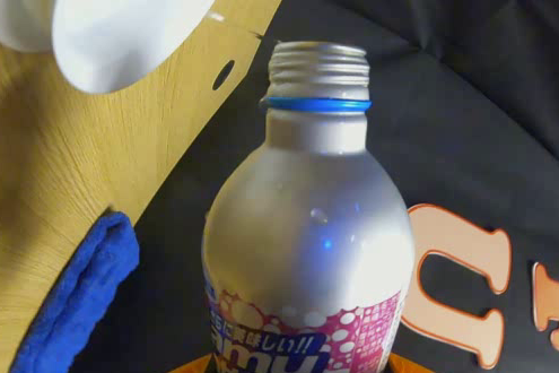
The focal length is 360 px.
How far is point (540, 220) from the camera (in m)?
0.70
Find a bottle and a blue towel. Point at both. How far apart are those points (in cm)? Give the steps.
Bottle: at (308, 225), depth ≈ 7.9 cm
Blue towel: at (103, 261), depth ≈ 28.3 cm
Gap across the image ≈ 18.0 cm
Depth gap = 28.3 - 7.9 = 20.4 cm
Total distance = sqrt(gap across the image^2 + depth gap^2) = sqrt(18.0^2 + 20.4^2) = 27.2 cm
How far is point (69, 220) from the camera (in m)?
0.23
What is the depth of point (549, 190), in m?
0.76
